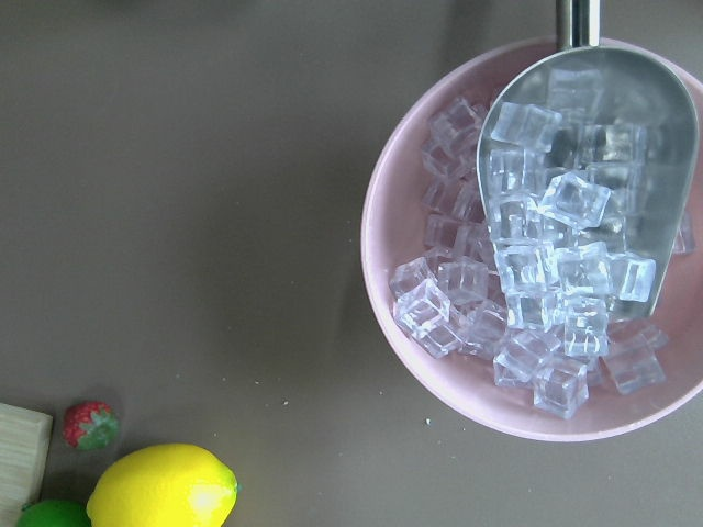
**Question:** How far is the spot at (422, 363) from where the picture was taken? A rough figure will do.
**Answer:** Relative to the camera, the spot at (422, 363) sits at a depth of 27 centimetres.

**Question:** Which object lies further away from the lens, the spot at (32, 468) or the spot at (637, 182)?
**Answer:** Comparing the spot at (637, 182) and the spot at (32, 468), the more distant object is the spot at (32, 468).

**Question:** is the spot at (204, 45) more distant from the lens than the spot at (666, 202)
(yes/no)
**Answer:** yes

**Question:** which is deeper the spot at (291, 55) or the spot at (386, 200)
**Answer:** In this photo, of the spot at (291, 55) and the spot at (386, 200), the more distant one is the spot at (291, 55).

